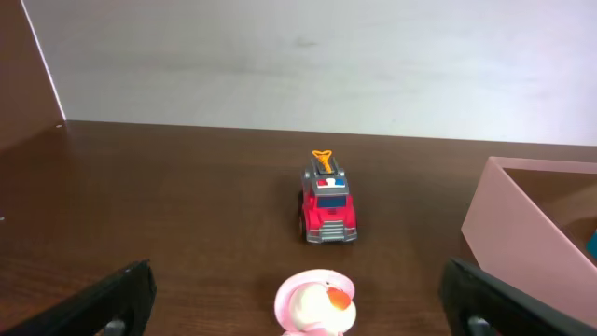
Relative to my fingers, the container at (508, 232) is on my right.
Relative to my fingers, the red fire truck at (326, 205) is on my right.
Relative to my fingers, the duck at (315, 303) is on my right.
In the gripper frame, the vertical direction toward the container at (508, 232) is down.
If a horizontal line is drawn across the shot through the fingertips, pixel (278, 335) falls below it.
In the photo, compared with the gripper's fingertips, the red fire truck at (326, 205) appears higher.
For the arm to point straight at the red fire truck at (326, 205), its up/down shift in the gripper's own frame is 11.2 centimeters down.
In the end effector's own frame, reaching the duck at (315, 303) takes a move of 1.3 centimeters right, 11.9 centimeters down and 8.9 centimeters forward.
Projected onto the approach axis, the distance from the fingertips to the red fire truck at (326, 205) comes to 21.2 centimeters.
